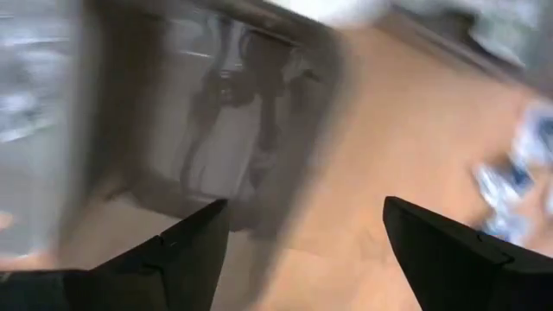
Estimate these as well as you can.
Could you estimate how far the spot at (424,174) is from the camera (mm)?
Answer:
248 mm
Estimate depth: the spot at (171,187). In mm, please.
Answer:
241 mm
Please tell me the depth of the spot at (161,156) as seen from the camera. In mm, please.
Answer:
230 mm
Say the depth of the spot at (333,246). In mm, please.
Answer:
276 mm
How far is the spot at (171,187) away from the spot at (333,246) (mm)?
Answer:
163 mm
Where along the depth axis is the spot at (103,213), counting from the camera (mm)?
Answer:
247 mm
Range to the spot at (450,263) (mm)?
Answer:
70 mm
